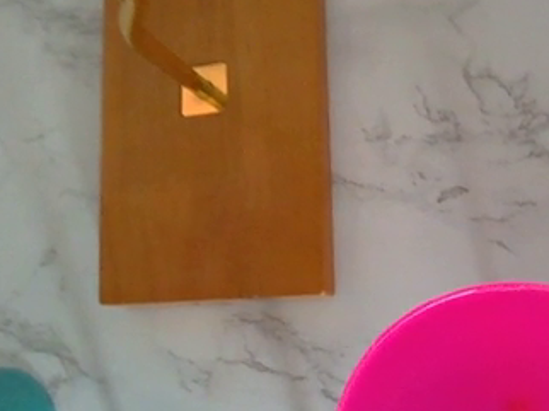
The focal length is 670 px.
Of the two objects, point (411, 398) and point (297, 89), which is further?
point (297, 89)

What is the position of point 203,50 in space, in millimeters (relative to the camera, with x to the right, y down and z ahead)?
(-35, -78, 347)

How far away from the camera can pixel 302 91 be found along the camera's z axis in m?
0.324

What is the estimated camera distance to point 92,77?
395mm

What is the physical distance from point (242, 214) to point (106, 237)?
0.076 m

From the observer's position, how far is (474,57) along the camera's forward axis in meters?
0.318

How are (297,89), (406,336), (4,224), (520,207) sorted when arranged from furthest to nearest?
(4,224)
(297,89)
(520,207)
(406,336)

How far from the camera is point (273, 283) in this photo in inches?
12.28

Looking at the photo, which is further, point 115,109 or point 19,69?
point 19,69

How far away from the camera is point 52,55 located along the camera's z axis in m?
0.409

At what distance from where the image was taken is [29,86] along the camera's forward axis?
1.347 feet

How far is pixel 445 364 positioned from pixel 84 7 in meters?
0.337

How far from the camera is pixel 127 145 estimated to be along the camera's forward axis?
354 mm

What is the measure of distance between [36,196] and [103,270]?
78 millimetres

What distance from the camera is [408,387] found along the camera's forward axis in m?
0.145

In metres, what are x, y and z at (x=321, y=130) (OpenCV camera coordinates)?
(0.023, -0.035, 0.319)

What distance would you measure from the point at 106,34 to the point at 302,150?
0.134 meters

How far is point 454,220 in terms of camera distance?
0.308 meters

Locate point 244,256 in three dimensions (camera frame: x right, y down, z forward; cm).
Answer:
(-1.4, 2.4, 31.9)

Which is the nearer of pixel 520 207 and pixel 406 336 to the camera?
pixel 406 336

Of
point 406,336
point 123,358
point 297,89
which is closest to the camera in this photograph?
point 406,336

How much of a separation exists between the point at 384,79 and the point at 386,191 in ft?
0.186

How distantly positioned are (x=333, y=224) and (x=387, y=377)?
0.185 metres
